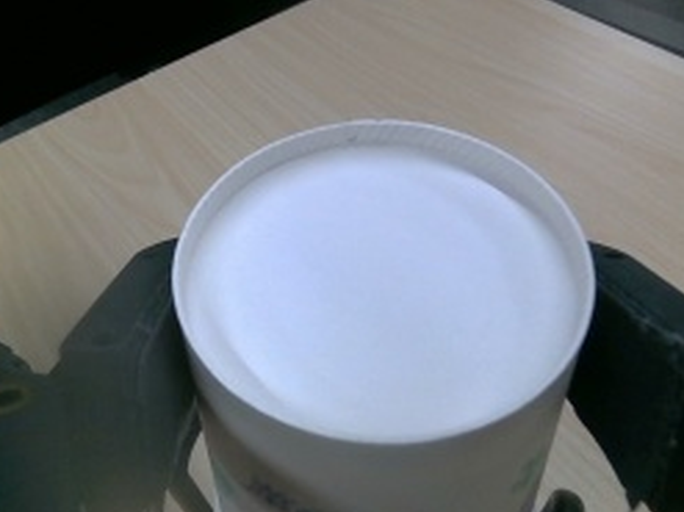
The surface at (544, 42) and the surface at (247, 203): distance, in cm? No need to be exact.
About 42cm.
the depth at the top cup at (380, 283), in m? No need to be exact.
That's 0.08m.
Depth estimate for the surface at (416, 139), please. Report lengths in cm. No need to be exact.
9cm, roughly.
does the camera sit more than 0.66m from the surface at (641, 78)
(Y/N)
N
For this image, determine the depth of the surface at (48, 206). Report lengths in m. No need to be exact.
0.37m, roughly.
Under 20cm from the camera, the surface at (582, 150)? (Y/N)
N
